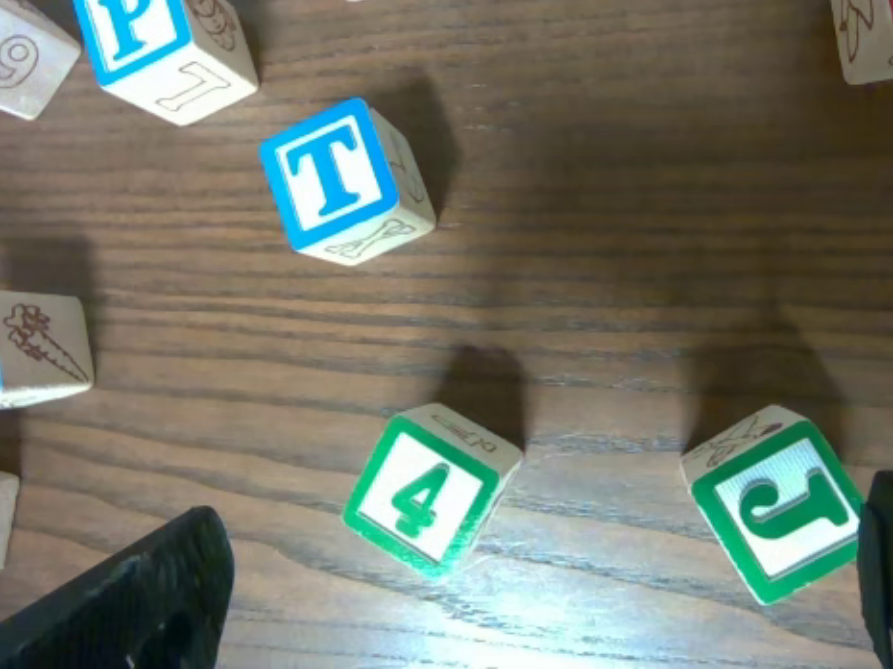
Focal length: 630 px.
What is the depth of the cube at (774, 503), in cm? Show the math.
Real span ~ 3.0 cm
Edge pixels: (718, 537), (840, 464)
Apparent span = sqrt((840 - 718)**2 + (537 - 464)**2) = 142 px
Distance = focal length * real span / apparent span = 630 * 3.0 / 142 = 13.3 cm
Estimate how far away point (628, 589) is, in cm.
16.5
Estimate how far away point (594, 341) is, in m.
0.17
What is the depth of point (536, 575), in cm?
16.9
